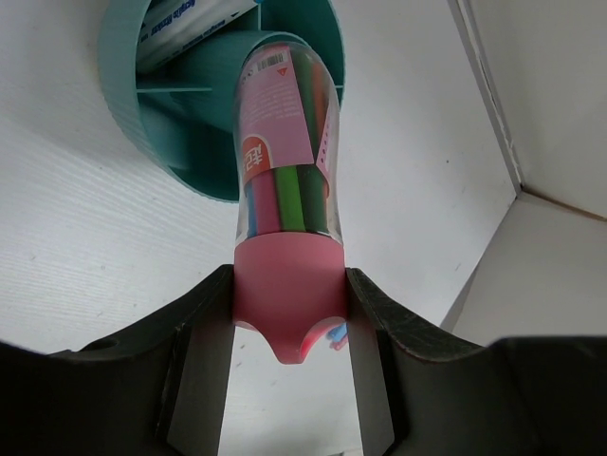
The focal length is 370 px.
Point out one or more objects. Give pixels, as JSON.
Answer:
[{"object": "cup", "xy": [142, 114]}]

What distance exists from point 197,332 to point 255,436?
53.6 centimetres

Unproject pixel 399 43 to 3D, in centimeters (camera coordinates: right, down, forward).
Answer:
(10.7, -21.8, 42.2)

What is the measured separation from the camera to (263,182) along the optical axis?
141 mm

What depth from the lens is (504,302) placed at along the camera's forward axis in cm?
88.5

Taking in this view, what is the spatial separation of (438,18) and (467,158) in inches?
10.11

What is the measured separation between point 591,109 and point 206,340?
0.65 metres

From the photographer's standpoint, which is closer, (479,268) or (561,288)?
(561,288)

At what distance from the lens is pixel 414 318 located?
0.09 metres

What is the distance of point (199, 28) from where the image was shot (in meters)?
0.20

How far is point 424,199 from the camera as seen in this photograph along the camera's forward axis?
0.60m

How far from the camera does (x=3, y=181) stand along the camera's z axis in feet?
0.78

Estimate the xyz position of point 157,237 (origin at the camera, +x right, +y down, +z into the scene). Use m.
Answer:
(-0.130, 0.004, 0.324)

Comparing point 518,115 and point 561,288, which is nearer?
point 518,115

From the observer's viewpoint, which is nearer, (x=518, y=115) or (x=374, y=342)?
(x=374, y=342)

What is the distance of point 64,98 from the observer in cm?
24.1

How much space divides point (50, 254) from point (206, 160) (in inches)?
5.28

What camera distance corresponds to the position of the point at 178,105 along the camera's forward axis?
0.876 feet
